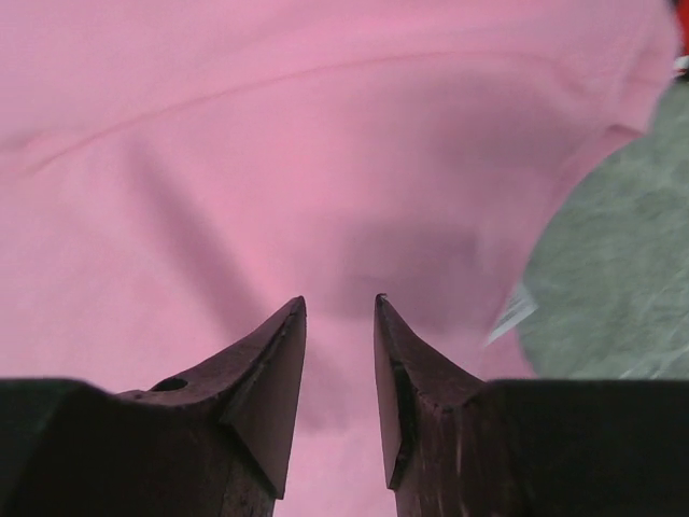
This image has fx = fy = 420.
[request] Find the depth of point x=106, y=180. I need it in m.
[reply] approx. 0.159m
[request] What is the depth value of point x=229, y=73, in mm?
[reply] approx. 159mm
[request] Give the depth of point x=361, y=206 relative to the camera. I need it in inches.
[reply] approx. 7.0in
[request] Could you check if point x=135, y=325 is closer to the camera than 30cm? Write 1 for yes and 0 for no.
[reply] 1
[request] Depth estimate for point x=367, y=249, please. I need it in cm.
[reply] approx. 18.4cm
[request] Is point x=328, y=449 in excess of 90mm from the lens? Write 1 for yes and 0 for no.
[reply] 1
